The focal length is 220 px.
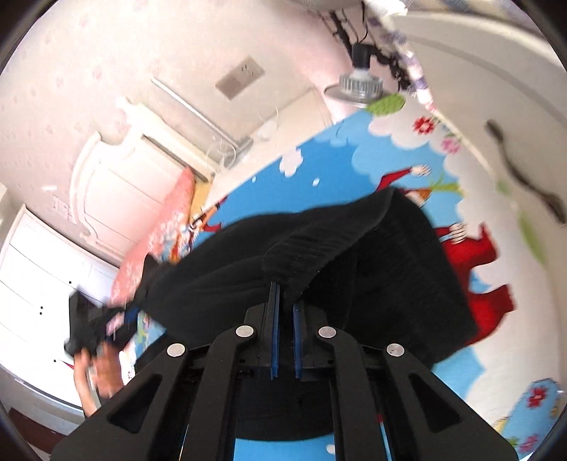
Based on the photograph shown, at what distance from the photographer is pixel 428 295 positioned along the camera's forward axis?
0.149 m

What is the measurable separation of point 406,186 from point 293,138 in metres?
0.390

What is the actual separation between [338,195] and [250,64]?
627 mm

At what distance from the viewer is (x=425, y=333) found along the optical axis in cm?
13.4

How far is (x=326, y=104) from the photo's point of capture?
1.801 ft

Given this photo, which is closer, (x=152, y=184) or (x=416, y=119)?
(x=416, y=119)

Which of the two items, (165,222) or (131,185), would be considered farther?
(131,185)

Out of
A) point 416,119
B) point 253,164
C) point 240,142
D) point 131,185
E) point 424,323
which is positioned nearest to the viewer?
point 424,323

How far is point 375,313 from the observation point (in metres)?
0.166

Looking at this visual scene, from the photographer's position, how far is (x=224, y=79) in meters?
0.614

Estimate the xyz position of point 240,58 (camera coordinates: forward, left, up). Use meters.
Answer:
(0.550, 0.152, 0.603)

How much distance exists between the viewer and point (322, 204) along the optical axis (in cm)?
31.2

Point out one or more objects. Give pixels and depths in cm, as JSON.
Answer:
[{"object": "white panelled headboard", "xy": [117, 183], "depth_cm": 90.6}, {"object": "pink patterned pillow", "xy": [166, 227], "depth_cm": 78.3}]

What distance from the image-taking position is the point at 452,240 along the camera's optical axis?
17.0 centimetres

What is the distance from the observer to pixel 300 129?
0.545 m

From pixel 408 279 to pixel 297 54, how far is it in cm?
75.2

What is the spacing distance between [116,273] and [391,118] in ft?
8.577

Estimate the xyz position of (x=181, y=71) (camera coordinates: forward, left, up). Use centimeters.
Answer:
(55.9, 37.3, 59.4)
